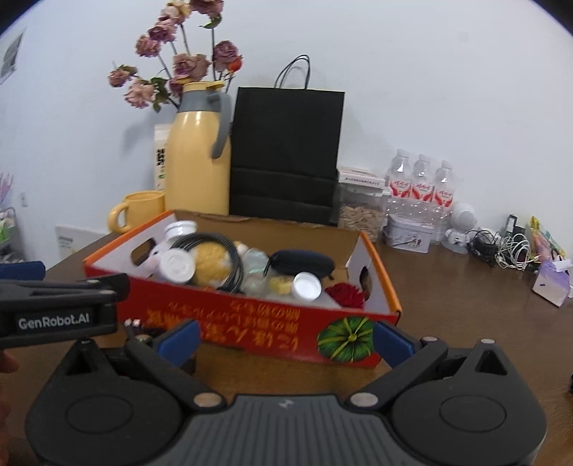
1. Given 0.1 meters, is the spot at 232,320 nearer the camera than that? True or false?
False
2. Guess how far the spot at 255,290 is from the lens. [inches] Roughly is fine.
The camera is 11 inches from the spot at 255,290.
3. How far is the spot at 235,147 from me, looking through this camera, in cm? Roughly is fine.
The camera is 57 centimeters from the spot at 235,147.
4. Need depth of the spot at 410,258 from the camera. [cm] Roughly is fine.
The depth is 53 centimeters.
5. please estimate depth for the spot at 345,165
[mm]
Approximately 647 millimeters.
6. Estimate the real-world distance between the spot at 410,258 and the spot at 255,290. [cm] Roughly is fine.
Close to 38 centimeters.
